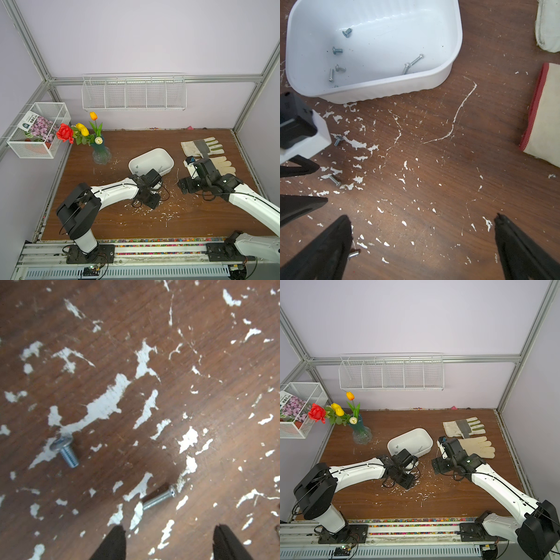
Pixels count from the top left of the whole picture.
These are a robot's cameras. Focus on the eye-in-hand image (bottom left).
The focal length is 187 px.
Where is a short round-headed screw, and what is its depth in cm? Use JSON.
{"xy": [65, 449], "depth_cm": 9.6}
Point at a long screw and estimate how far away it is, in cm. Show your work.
Position in the image: (158, 497)
Opposite edges: (143, 510), (174, 489)
Apparent span = √((174 − 143)² + (510 − 489)²) = 37 px
Physical span ≈ 2.3 cm
Distance = focal length × physical span ÷ apparent span = 187 × 2.3 ÷ 37 = 11.6 cm
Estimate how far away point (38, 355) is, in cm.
9.0
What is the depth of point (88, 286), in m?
0.089
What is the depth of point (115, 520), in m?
0.116
